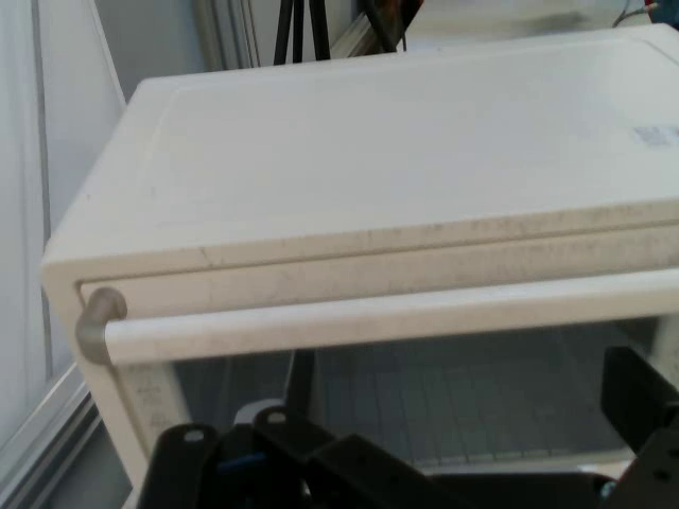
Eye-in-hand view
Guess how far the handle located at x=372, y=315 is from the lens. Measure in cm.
34.2 cm.

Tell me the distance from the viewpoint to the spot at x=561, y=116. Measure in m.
0.473 m.

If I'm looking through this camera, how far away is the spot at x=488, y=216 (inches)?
14.6 in.

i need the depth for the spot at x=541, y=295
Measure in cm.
34.1 cm.

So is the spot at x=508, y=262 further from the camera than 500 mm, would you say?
No.

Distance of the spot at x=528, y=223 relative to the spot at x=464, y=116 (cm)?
14.8 cm.

